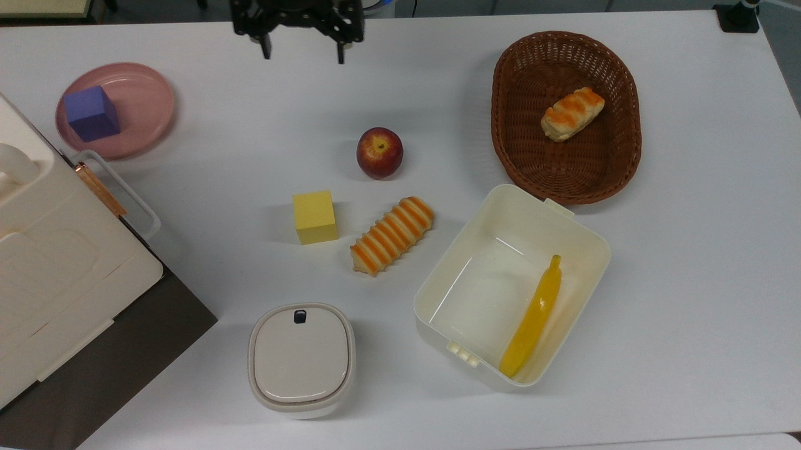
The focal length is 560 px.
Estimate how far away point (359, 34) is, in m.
0.646
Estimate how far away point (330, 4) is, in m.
0.610
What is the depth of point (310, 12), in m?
0.612
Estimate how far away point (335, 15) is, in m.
0.649
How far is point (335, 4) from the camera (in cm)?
61.5
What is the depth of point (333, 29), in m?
0.640
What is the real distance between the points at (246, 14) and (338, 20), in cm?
10.8
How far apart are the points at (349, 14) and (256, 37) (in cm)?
12.0
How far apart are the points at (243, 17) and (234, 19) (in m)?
0.011
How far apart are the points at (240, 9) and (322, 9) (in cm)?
9.1
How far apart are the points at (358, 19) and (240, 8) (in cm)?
13.0
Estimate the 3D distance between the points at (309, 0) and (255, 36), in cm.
11.1
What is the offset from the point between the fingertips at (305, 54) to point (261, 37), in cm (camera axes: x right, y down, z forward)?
-4.3, -0.6, -4.5
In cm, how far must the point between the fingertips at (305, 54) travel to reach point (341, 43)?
6.5
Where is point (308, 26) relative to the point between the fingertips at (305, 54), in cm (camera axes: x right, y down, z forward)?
1.4, -1.2, -6.3
